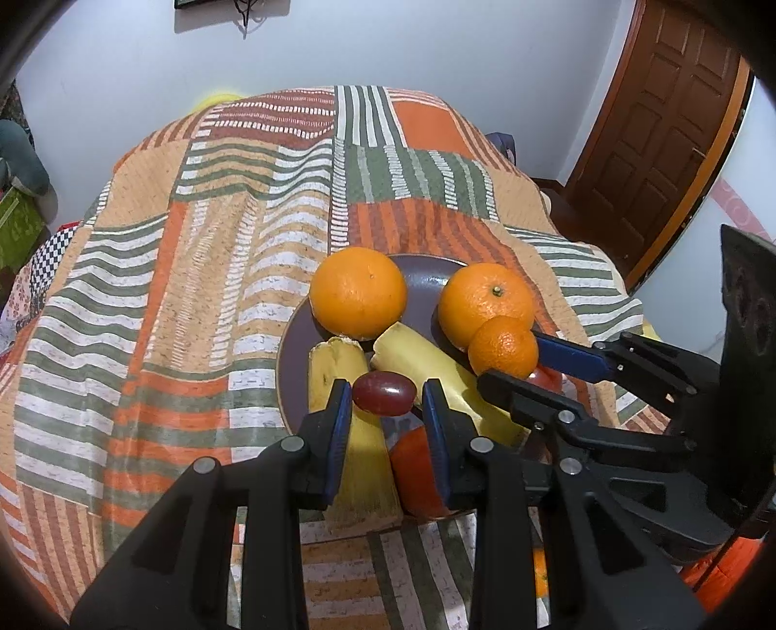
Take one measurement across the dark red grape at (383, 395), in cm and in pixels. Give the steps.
Real size ≈ 1.9 cm
Edge pixels: (381, 415), (386, 371)
Size in pixels = sqrt((386 - 381)^2 + (415 - 371)^2) = 44 px
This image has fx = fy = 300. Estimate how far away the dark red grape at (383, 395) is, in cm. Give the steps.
Depth = focal length * real size / size in pixels = 300 * 1.9 / 44 = 13.0 cm
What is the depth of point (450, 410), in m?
0.10
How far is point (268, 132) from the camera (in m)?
0.32
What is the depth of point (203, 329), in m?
0.20
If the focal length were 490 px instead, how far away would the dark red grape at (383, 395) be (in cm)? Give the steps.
Depth = focal length * real size / size in pixels = 490 * 1.9 / 44 = 21.2 cm
